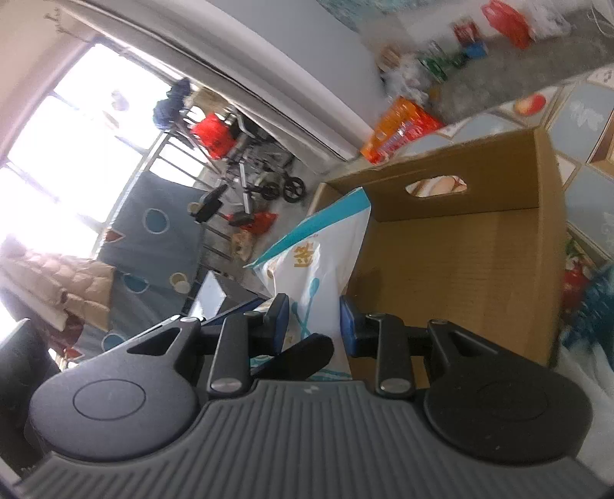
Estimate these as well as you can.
Out of the spot at (133,122) and the spot at (480,143), closest to the camera is the spot at (480,143).
From where the picture was taken, the spot at (165,165) is about 2.15m away.
The distance between the lens and the spot at (436,106) is 1.26m.
Judging by eye, the spot at (173,276) is 2.04m from the camera.
